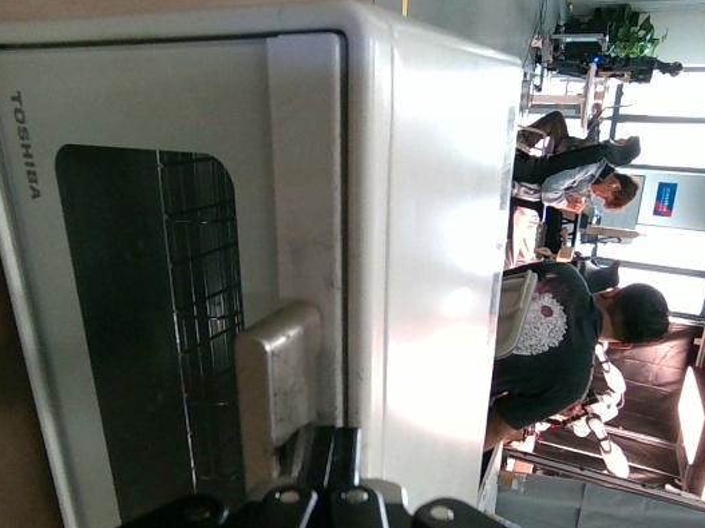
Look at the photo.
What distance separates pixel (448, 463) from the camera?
It's roughly 27.5 cm from the lens.
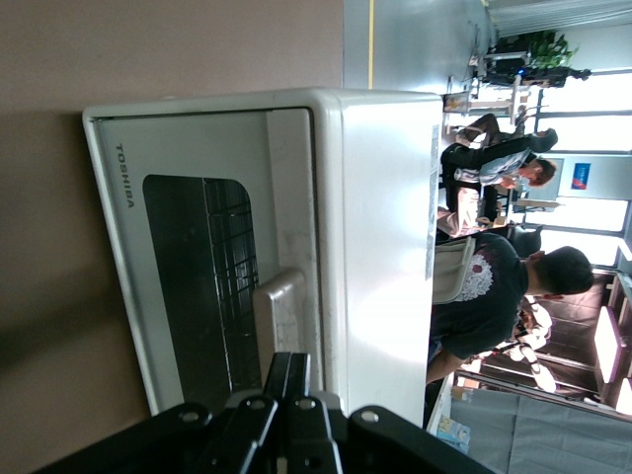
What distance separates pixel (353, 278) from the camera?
It's roughly 20.1 cm from the lens.
